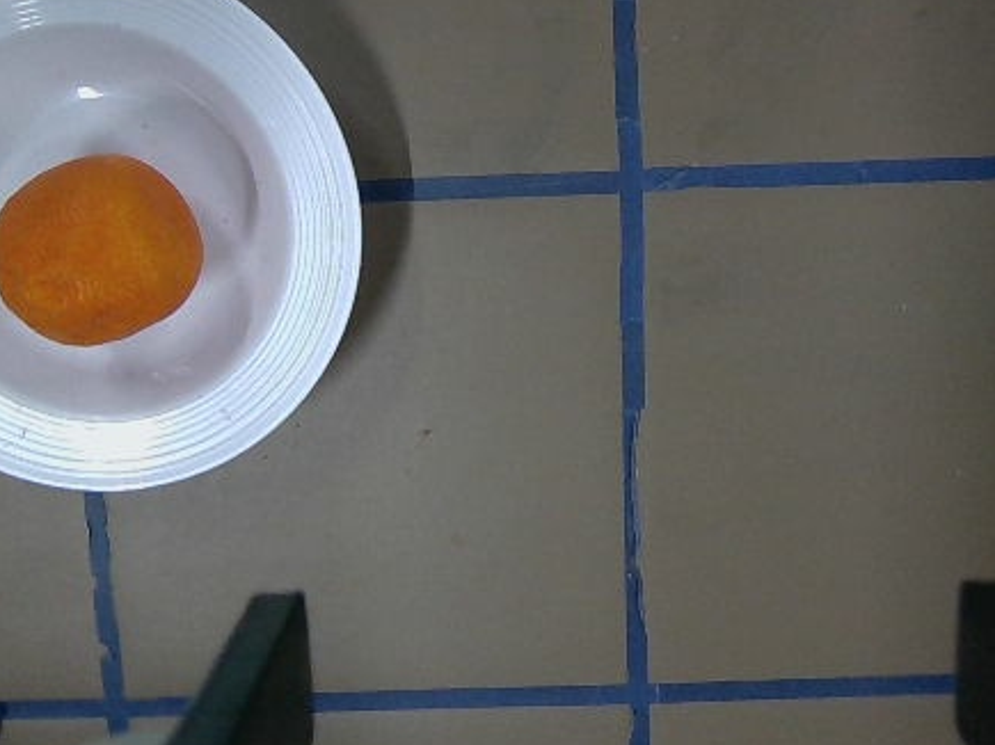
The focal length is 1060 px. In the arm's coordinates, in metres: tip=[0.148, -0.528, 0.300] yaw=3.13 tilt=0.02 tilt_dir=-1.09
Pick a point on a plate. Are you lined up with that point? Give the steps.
Plate: pixel (35, 60)
Where the gripper would land: (583, 294)
Error right in the picture ≈ -0.220 m
Error up in the picture ≈ 0.105 m
Picture right, in the arm's axes = (cos(yaw), sin(yaw)) = (cos(3.13), sin(3.13)) = (-1.000, 0.012)
Picture up, in the arm's axes = (-sin(yaw), cos(yaw)) = (-0.012, -1.000)
Move = error right × picture right + error up × picture up = -0.220 × (-1.000, 0.012) + 0.105 × (-0.012, -1.000) = (0.219, -0.108) m
Target = tip + move = (0.148, -0.528) + (0.219, -0.108) = (0.367, -0.636) m
Distance to move = √(0.219² + (-0.108)²) = 0.244 m
Lined up (within 0.02 m)? 0.244 ≥ 0.02, so no
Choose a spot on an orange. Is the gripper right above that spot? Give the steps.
Orange: pixel (97, 238)
Where the gripper would land: (583, 294)
Error right in the picture ≈ -0.179 m
Error up in the picture ≈ 0.036 m
Picture right, in the arm's axes = (cos(yaw), sin(yaw)) = (cos(3.13), sin(3.13)) = (-1.000, 0.012)
Picture up, in the arm's axes = (-sin(yaw), cos(yaw)) = (-0.012, -1.000)
Move = error right × picture right + error up × picture up = -0.179 × (-1.000, 0.012) + 0.036 × (-0.012, -1.000) = (0.179, -0.038) m
Target = tip + move = (0.148, -0.528) + (0.179, -0.038) = (0.327, -0.566) m
Distance to move = √(0.179² + (-0.038)²) = 0.183 m
Lined up (within 0.02 m)? 0.183 ≥ 0.02, so no
